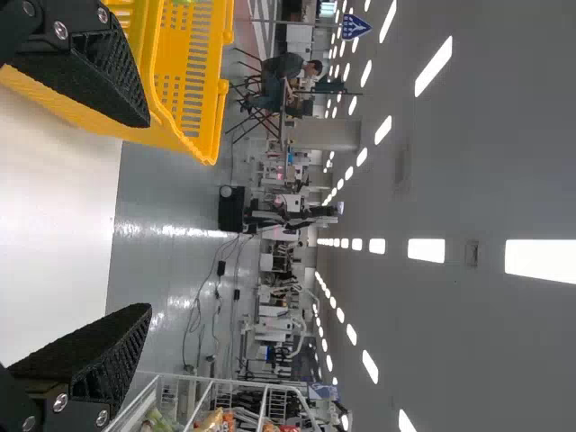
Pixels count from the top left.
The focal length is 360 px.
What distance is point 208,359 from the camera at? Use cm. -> 445.8 cm
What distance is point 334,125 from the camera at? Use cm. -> 785.2 cm
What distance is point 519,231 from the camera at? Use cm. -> 270.6 cm
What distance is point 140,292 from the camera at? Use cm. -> 241.4 cm
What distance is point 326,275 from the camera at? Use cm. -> 910.2 cm
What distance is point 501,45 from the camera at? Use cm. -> 311.7 cm
